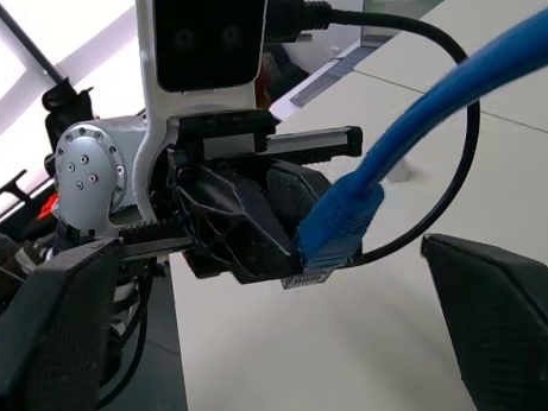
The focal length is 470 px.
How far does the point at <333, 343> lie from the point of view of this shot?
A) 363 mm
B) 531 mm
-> A)
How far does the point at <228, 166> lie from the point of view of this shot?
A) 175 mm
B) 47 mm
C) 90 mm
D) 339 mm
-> A)
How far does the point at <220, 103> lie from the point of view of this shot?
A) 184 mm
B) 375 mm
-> A)
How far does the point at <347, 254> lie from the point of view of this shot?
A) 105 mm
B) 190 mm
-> A)
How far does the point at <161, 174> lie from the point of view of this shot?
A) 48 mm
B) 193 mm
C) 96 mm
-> B)
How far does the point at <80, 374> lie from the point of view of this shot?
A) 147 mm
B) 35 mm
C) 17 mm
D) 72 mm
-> D)
